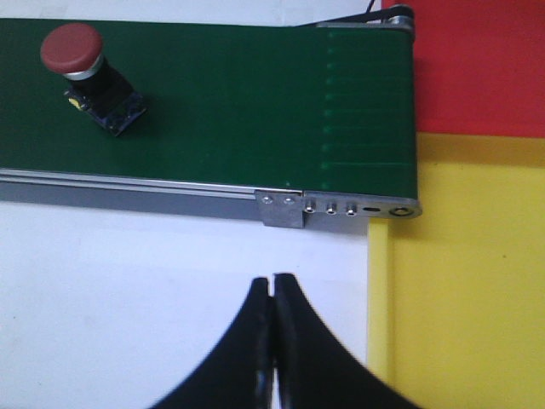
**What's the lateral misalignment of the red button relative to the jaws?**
0.124 m to the left

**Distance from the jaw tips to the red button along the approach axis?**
~0.171 m

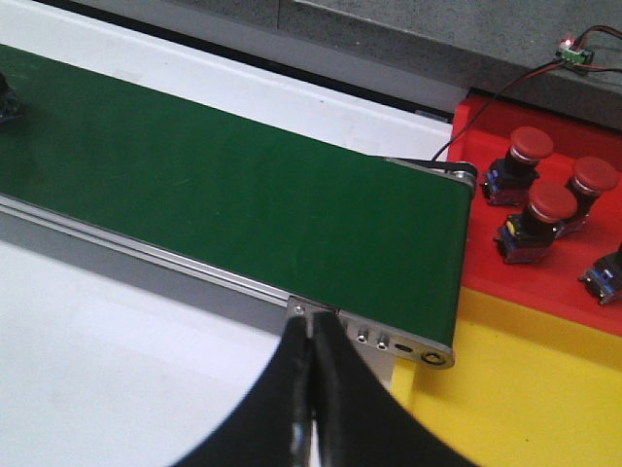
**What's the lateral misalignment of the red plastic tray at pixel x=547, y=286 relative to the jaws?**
0.206 m to the right

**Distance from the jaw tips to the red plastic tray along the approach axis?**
~0.282 m

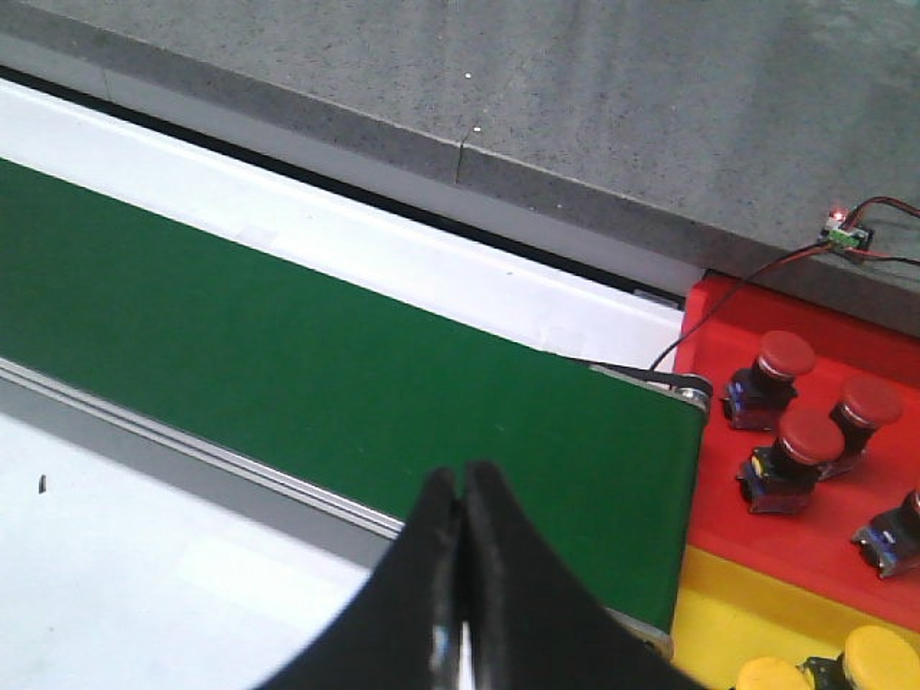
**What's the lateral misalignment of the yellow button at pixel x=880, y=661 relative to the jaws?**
0.201 m to the right

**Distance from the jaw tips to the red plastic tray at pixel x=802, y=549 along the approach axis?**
~0.289 m

